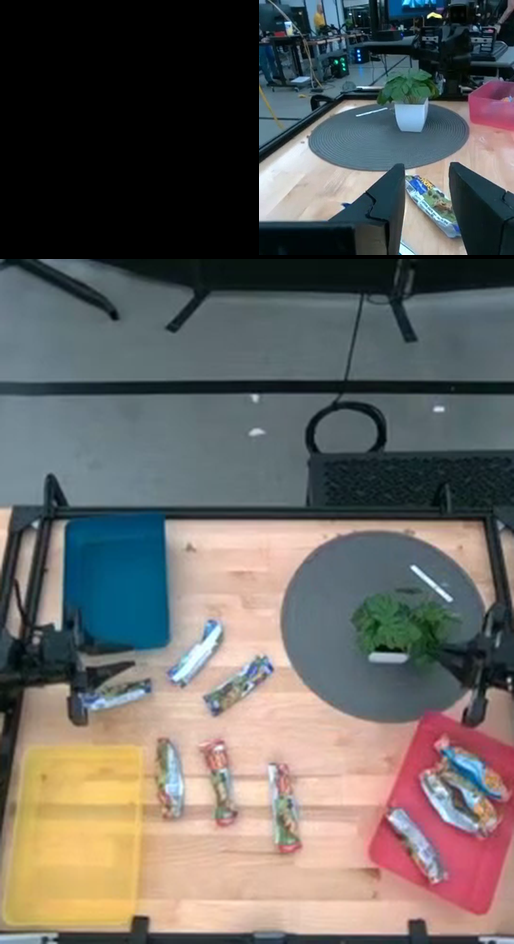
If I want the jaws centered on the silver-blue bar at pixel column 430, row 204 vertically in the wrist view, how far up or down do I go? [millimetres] 143 mm down
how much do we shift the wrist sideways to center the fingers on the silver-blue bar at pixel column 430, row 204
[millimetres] 25 mm to the right
